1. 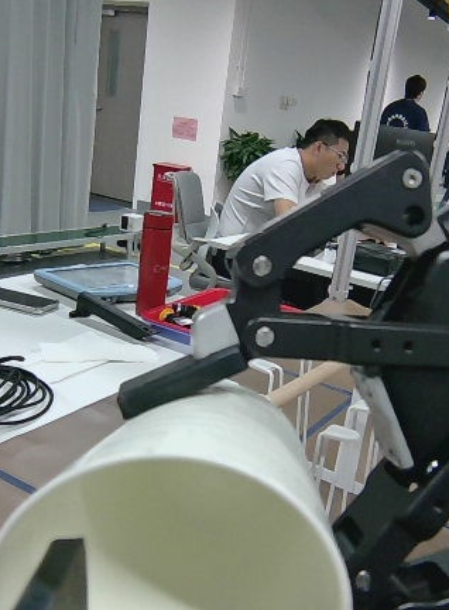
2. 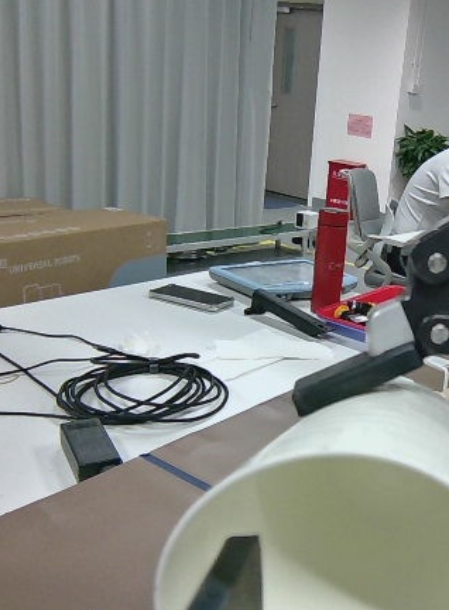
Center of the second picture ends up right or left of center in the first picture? left
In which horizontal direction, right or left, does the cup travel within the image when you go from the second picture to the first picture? left
